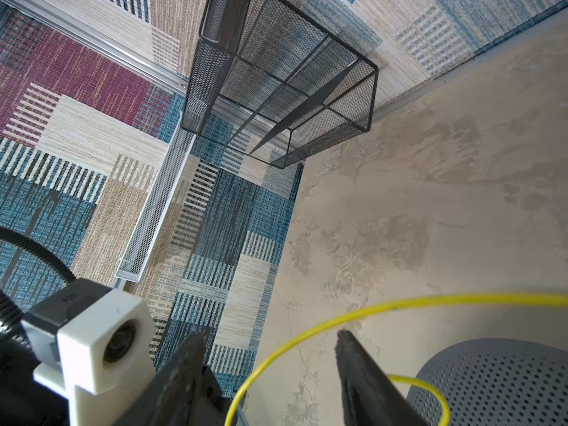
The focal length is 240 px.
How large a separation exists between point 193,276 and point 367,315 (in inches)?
18.88

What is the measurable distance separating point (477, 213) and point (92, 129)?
0.80 meters

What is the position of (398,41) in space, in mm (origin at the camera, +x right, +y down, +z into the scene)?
(196, -276, 421)

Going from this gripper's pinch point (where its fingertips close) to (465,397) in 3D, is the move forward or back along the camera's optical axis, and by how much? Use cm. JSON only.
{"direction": "forward", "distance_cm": 11.9}

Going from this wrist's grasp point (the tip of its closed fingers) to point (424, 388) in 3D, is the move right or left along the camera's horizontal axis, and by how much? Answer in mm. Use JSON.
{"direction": "right", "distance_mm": 141}

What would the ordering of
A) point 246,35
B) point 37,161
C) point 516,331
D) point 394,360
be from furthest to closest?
point 37,161 > point 246,35 > point 394,360 > point 516,331

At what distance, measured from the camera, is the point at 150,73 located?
63.3 cm

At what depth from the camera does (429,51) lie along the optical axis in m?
0.42

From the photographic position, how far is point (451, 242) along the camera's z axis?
0.33 meters

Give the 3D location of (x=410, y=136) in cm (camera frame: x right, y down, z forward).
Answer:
(22.7, -13.0, 44.5)

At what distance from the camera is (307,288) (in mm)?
561

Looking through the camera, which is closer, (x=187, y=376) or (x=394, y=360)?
(x=187, y=376)

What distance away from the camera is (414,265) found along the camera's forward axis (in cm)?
36.1

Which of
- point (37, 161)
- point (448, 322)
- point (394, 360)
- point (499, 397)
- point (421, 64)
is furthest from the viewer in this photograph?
point (37, 161)

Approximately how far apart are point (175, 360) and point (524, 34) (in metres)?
0.53

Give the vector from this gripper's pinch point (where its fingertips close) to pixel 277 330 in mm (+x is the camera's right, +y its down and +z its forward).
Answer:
(-11, 228, 515)

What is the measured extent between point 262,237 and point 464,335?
1.861 feet

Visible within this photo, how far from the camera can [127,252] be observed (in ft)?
1.83

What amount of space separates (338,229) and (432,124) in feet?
0.81

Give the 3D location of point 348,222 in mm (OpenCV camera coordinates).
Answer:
(133, 19, 513)

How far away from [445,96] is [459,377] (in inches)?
15.15

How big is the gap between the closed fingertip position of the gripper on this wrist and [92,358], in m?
0.07

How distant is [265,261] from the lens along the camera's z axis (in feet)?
2.55

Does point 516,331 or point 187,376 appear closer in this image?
point 187,376

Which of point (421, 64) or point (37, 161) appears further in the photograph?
point (37, 161)

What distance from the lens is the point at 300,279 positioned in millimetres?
597

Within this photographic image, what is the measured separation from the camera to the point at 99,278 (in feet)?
1.86
